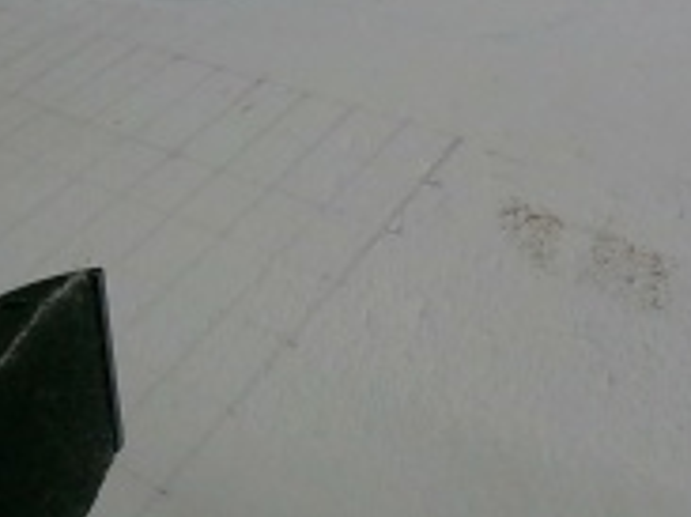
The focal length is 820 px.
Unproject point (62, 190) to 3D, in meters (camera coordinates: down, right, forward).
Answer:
(-0.021, -0.087, 0.255)

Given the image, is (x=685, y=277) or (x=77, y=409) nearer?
(x=77, y=409)

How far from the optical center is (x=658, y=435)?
6.90 inches

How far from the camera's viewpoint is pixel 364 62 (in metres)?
0.297

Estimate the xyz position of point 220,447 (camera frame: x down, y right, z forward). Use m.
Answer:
(0.042, -0.028, 0.183)

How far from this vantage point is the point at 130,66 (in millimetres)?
306

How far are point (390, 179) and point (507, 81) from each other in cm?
6.5

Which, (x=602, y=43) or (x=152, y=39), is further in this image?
(x=152, y=39)

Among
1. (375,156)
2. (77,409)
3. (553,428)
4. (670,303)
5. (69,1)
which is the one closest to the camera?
(77,409)

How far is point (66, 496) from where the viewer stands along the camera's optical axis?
86mm

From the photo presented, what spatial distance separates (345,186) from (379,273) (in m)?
0.038

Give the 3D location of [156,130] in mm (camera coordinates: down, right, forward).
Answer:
(-43, -63, 275)

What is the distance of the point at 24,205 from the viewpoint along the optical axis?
251 mm

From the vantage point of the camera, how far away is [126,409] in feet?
0.631

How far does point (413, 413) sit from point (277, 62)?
0.163 meters

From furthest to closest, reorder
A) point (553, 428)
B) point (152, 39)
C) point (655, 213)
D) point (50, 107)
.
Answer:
point (152, 39) > point (50, 107) > point (655, 213) > point (553, 428)

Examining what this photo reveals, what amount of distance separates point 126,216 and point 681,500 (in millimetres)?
167

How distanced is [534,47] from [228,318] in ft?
0.519

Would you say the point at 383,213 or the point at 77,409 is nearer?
the point at 77,409

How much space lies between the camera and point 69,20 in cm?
33.7

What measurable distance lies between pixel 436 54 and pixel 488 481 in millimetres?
173

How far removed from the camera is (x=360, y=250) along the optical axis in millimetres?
225

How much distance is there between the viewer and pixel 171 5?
0.339 metres
